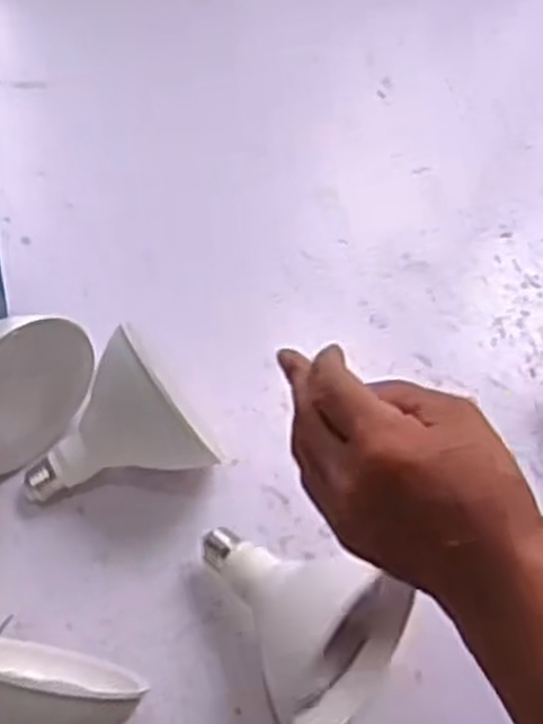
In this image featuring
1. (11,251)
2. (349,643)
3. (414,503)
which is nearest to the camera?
(414,503)

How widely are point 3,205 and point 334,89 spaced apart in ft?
1.137

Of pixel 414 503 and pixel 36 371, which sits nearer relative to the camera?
pixel 414 503

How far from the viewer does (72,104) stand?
0.834 metres

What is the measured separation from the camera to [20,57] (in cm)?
85.7

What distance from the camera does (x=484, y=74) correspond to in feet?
3.043

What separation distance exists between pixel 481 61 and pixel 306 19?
193 mm

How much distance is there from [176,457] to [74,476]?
2.73 inches

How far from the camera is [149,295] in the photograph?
2.401 feet

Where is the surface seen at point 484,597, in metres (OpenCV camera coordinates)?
(0.081, 0.088, 0.367)

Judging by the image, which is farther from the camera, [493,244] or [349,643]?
[493,244]

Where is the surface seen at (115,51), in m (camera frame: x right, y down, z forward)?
(-0.161, -0.319, 0.888)

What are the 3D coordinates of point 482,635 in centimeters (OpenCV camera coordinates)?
(8.1, 10.4, 37.2)

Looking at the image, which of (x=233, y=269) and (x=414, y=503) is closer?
(x=414, y=503)

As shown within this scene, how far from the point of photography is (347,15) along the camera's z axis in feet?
3.113

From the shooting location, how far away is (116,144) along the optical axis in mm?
812

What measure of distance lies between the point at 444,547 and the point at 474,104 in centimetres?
64.3

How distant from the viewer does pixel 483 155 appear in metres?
0.858

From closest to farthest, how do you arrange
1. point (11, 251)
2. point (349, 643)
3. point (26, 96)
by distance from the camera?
point (349, 643) → point (11, 251) → point (26, 96)

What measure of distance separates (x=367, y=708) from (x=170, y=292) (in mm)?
336

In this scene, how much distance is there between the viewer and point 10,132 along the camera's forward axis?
2.614 ft

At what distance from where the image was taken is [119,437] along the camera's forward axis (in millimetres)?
588
